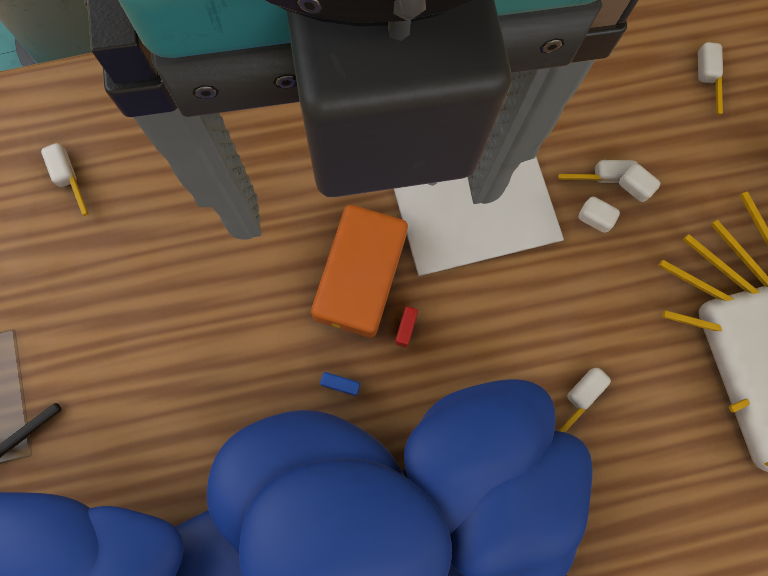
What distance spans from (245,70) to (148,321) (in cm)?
40.0

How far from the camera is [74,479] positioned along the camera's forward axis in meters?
0.452

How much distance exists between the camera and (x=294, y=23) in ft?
0.308

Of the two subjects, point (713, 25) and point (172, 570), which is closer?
point (172, 570)

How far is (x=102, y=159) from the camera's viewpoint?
50.7 cm

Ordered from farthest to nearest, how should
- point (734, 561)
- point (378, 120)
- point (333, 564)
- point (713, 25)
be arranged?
point (713, 25), point (734, 561), point (333, 564), point (378, 120)

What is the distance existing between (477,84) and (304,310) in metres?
0.402

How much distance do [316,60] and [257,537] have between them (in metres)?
0.333

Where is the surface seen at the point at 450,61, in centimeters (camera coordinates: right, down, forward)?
(1.0, -3.3, 9.2)

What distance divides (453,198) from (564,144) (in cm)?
10.6

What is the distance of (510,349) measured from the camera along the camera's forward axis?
48.3 centimetres

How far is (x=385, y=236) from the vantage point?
0.468 meters

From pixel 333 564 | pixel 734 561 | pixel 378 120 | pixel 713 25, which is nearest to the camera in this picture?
pixel 378 120

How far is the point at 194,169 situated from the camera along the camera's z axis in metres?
0.172

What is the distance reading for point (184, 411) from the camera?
46.5cm

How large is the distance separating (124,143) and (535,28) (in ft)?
1.524

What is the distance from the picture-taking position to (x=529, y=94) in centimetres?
16.4

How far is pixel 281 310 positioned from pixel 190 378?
8.3 centimetres

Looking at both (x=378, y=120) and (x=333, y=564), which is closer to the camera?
(x=378, y=120)

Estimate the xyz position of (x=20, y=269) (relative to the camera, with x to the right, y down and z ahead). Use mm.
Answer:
(-278, -14, 485)

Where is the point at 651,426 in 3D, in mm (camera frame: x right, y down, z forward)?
(200, 103, 473)

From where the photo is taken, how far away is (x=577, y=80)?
0.524 ft

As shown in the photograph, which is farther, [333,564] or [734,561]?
[734,561]
